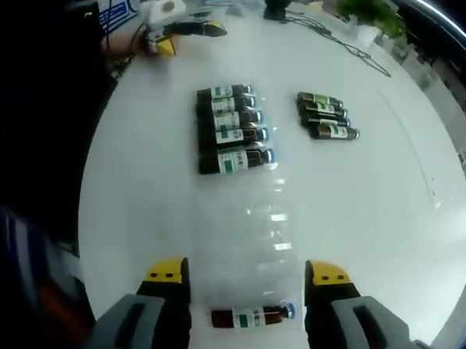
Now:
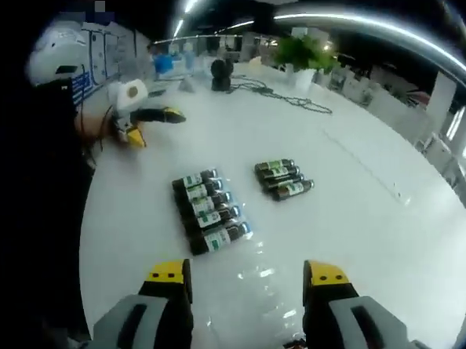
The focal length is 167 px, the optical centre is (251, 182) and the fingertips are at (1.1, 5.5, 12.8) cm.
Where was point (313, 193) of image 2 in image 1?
[356, 144]
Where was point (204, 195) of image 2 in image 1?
[231, 109]
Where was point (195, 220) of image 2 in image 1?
[213, 135]
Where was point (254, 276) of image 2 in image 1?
[264, 216]
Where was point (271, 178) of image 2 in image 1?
[313, 111]
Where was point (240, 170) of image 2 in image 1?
[280, 95]
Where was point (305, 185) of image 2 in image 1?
[350, 132]
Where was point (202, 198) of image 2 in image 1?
[228, 111]
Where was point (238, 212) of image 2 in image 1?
[266, 135]
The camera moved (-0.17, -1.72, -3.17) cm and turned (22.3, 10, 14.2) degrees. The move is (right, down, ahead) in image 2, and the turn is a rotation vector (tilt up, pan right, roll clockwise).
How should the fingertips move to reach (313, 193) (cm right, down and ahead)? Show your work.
Same point in image 1: (356, 144)
Lens distortion: too large to triangulate
Depth ≈ 25.4 cm
Right of the camera ≈ 9.9 cm
Down from the camera ≈ 1.8 cm
From the fingertips = (right, down, depth) − fingertips = (9.9, 1.8, 25.4) − (1.1, 5.5, 12.8) = (8.8, -3.7, 12.6) cm
If I closed now, would that point be between the fingertips? no
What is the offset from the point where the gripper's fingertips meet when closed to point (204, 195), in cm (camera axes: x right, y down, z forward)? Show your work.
Same point in image 1: (231, 109)
Lens distortion: small
Without the rotation = (231, 109) rotated by (-22.3, -10, -14.2) degrees = (194, 186)
Shift in x = 194 − 204 = -10 px
Pixels from centre = 194 − 251 = -57 px
Depth = (focal length × move right − pixels from centre × move ahead) / shift = (167 × (-0.17) − (-57) × (-3.17)) / (-10) = (-28.39 − 180.69) / (-10) = -209.08 / (-10) = 20.9 cm
Right of the camera ≈ -6.1 cm
Down from the camera ≈ 1.7 cm
From the fingertips = (right, down, depth) − fingertips = (-6.1, 1.7, 20.9) − (1.1, 5.5, 12.8) = (-7.2, -3.8, 8.1) cm
If I closed now, would that point be between the fingertips? no
